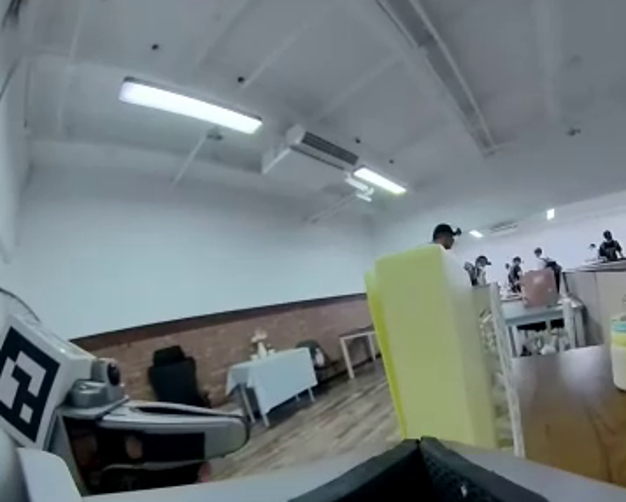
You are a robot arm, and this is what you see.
[request] how much farther is point [327, 200] compared to point [211, 229]
A) 4 feet
B) 9 feet
[reply] A
[request] how much farther is point [255, 109] compared to the folder at [433, 350]
A) 9 feet
B) 15 feet
C) 23 feet
D) 35 feet
[reply] A
[request] please estimate depth for point [351, 380]
A) 5 feet
B) 13 feet
C) 8 feet
D) 22 feet
[reply] B
[request] camera to point [546, 253] distance pls
A) 11 feet
B) 24 feet
C) 5 feet
[reply] A
[request] What depth would a depth sensor at the camera report for point [486, 118]?
A) 20 feet
B) 36 feet
C) 11 feet
D) 6 feet
[reply] C
[request] In this picture, how far from the camera is point [262, 295]?
A) 6 feet
B) 18 feet
C) 13 feet
D) 9 feet
[reply] C
[request] What is the distance between the folder at [433, 350] and point [327, 200], measured point to point?
A) 16 feet
B) 27 feet
[reply] A
